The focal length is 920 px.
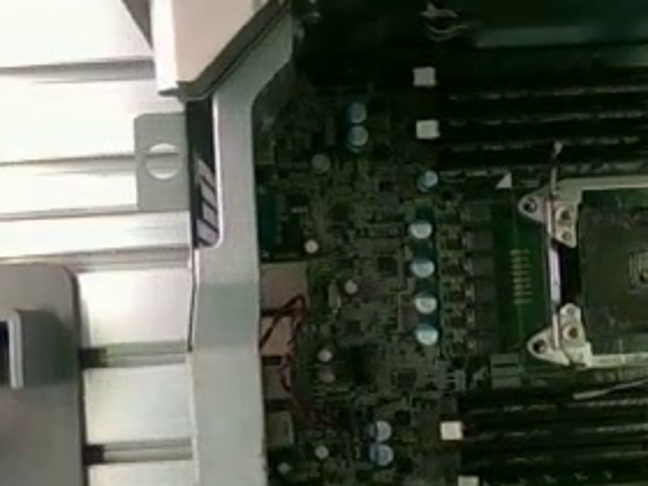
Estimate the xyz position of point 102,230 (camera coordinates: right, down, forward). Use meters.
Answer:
(-0.092, -0.005, 0.383)

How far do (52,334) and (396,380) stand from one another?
14.0 cm

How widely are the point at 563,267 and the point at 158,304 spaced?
0.541ft

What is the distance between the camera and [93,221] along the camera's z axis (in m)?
0.384

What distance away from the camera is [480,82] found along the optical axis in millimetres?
367

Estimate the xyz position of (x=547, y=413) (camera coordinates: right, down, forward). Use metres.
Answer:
(0.088, 0.067, 0.358)

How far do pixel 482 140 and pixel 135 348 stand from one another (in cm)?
16.5

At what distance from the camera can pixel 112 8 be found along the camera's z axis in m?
0.392

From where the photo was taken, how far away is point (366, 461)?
357 millimetres

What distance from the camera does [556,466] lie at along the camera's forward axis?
1.168ft

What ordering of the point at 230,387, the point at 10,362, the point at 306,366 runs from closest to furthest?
the point at 230,387, the point at 10,362, the point at 306,366

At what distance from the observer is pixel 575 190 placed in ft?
1.198

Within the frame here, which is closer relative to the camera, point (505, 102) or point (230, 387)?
point (230, 387)

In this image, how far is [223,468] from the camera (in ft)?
0.684

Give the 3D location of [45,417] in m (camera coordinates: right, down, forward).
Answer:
(-0.114, 0.072, 0.372)

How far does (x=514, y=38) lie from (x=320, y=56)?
7.6 centimetres

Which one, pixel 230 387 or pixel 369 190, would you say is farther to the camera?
pixel 369 190

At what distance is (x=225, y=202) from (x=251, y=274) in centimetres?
1.9

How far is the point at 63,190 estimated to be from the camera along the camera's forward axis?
0.384 metres

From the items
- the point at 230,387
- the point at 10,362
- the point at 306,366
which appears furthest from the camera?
the point at 306,366

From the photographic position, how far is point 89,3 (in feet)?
1.284

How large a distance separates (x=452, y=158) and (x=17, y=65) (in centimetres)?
18.5
